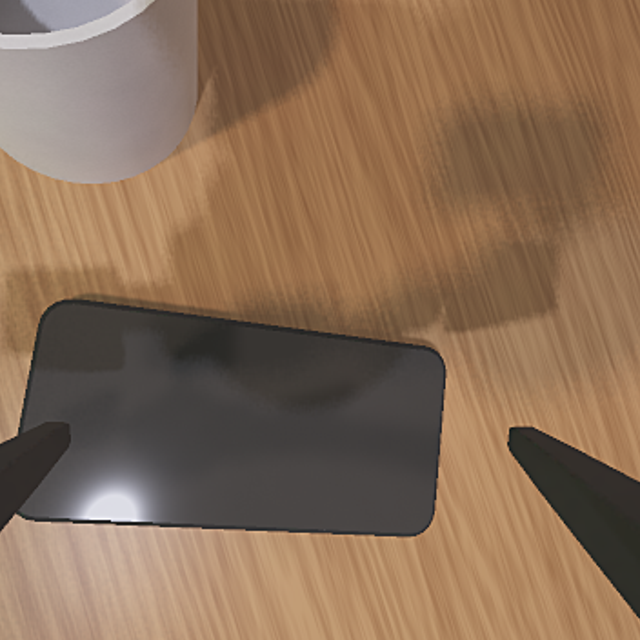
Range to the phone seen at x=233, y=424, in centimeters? 16.0 cm
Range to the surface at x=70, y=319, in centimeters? 14.7 cm
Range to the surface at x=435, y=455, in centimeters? 18.0 cm
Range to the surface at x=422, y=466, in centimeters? 17.9 cm
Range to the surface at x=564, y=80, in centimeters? 21.6 cm
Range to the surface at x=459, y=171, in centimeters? 19.9 cm
